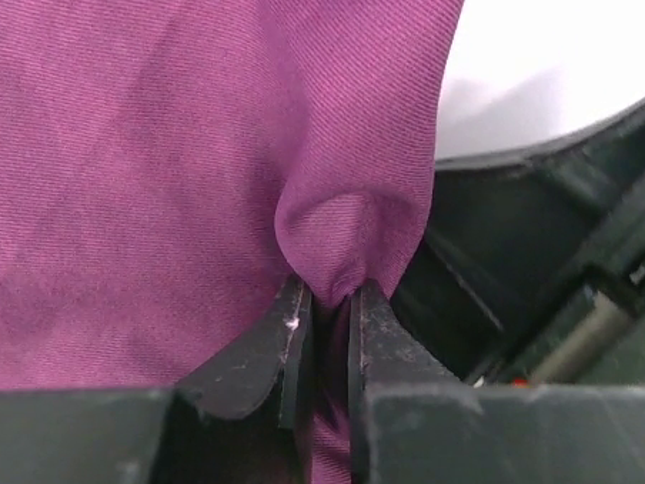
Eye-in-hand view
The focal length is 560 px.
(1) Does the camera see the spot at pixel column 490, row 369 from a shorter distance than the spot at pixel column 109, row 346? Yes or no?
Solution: yes
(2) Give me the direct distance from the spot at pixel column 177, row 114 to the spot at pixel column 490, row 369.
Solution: 10.7 centimetres
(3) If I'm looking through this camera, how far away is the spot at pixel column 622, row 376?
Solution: 11.1 centimetres
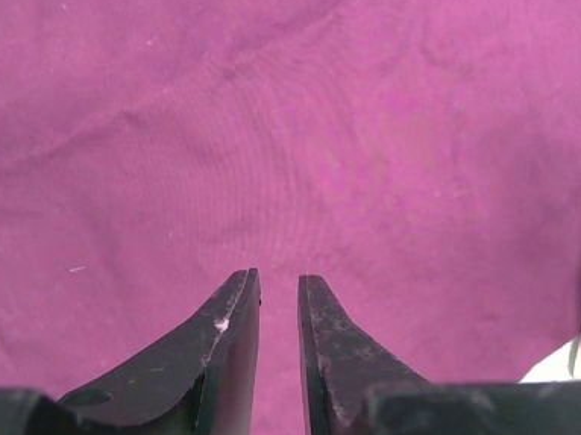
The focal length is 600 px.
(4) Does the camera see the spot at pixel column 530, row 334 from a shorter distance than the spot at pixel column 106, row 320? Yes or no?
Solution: no
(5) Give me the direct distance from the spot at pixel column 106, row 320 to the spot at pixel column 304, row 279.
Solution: 20.1 centimetres
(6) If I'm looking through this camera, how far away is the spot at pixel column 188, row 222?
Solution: 31.2 centimetres
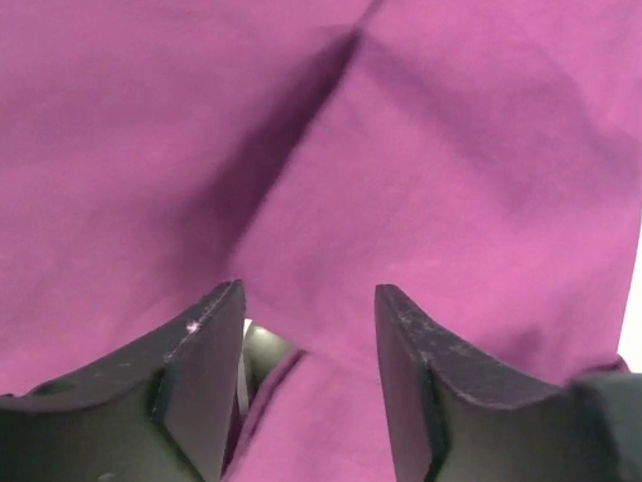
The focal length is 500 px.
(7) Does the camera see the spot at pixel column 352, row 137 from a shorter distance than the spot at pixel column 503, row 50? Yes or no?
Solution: yes
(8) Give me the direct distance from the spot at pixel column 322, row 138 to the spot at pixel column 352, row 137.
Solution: 1.2 centimetres
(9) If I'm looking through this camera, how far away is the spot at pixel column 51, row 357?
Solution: 21.8 centimetres
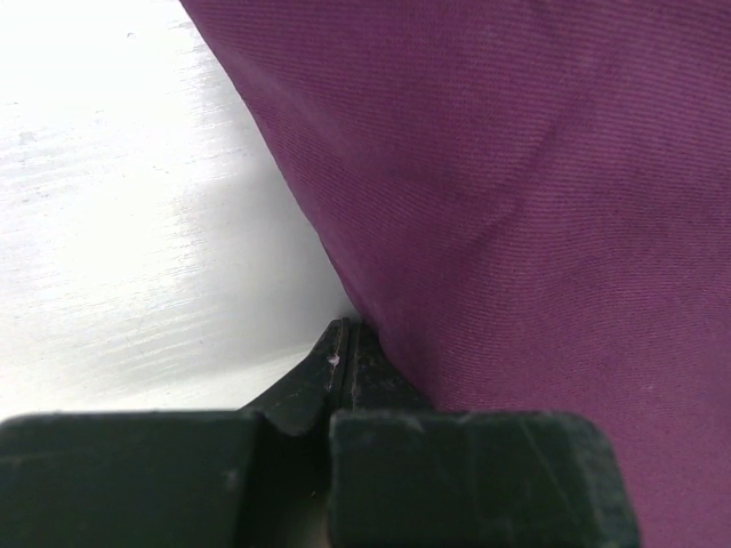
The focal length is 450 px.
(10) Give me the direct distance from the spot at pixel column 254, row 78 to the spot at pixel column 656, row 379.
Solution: 12.1 centimetres
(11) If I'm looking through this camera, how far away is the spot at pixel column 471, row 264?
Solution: 8.8 centimetres
